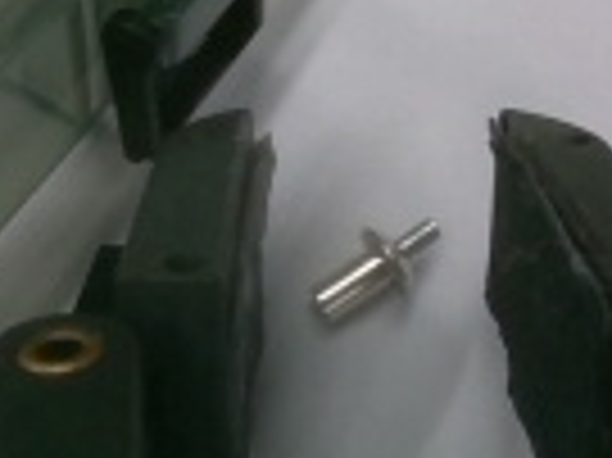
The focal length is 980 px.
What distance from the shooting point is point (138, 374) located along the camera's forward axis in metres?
0.067

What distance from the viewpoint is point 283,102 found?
0.421 feet

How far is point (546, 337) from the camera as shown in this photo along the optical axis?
8.4 cm

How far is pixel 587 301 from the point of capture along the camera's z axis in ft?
0.245

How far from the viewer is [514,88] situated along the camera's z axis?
13.5 cm

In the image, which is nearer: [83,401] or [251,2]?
[83,401]

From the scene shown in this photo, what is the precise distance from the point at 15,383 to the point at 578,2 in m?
0.108

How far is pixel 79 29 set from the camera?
9.7 cm

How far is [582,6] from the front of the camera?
14.4 cm

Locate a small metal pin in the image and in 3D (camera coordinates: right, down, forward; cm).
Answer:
(369, 269), at (0.7, 0.4, 11.4)

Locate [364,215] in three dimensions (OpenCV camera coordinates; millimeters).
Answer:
(7, -2, 122)

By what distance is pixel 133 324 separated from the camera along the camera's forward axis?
0.071 m

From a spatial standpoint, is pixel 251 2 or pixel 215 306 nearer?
pixel 215 306

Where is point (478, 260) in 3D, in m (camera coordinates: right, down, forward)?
(0.021, 0.004, 0.121)

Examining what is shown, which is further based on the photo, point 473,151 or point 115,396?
point 473,151

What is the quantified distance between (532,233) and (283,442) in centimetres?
3.8

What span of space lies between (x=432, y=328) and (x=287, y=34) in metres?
0.046
